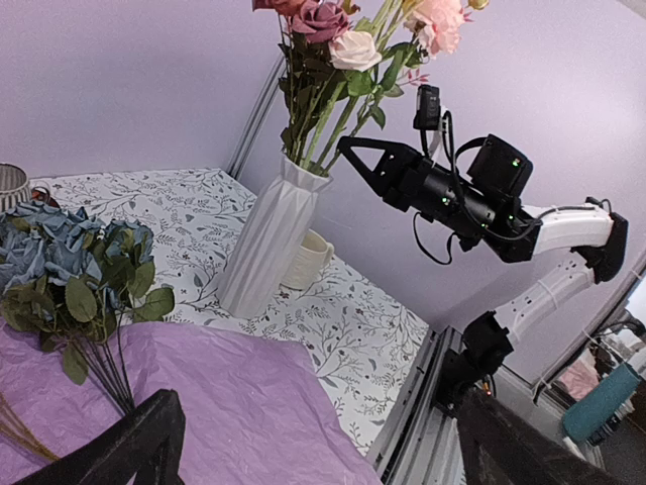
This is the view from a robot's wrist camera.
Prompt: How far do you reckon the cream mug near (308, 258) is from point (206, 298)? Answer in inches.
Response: approximately 7.5 in

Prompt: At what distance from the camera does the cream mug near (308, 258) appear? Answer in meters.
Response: approximately 0.593 m

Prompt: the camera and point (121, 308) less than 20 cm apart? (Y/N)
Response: N

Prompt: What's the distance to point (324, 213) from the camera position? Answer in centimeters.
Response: approximately 89.2 cm

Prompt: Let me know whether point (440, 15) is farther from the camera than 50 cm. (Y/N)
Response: N

